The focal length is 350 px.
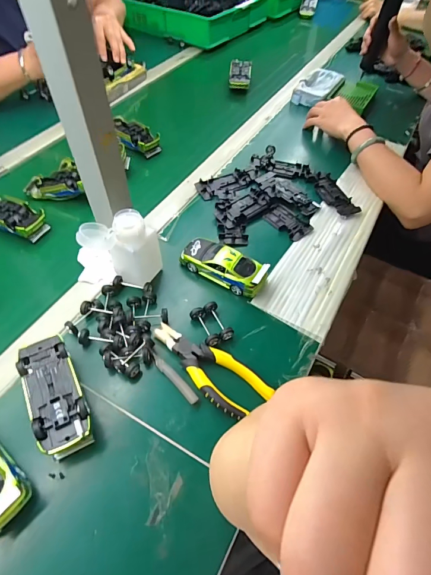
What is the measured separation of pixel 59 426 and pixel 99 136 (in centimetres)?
30.3

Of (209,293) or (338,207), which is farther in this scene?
(338,207)

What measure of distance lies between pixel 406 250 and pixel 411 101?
36.5cm

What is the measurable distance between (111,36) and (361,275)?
2.597 feet

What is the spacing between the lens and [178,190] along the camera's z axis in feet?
2.058

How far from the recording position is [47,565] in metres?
0.321

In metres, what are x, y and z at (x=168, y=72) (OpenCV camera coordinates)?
(-0.126, -0.573, 0.925)

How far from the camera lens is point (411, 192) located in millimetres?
593

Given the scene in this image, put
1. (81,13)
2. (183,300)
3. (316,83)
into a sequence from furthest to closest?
(316,83), (183,300), (81,13)

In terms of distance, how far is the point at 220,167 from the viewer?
661 millimetres

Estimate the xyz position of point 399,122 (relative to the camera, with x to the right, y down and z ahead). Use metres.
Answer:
(0.425, -0.380, 0.801)

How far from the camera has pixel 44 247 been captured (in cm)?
74.4

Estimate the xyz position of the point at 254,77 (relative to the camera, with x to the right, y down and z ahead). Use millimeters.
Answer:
(107, -576, 953)

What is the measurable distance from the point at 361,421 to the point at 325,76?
986 millimetres

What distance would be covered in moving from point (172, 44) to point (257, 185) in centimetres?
68.2

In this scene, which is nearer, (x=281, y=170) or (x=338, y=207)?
(x=338, y=207)

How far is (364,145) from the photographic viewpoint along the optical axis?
25.36 inches

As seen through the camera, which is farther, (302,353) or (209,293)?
(209,293)

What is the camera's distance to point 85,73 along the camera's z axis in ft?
1.065

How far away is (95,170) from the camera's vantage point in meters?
0.401

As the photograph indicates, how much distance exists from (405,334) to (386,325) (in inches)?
1.87

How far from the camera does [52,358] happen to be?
1.296ft

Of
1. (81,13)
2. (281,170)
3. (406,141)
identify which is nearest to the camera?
(81,13)
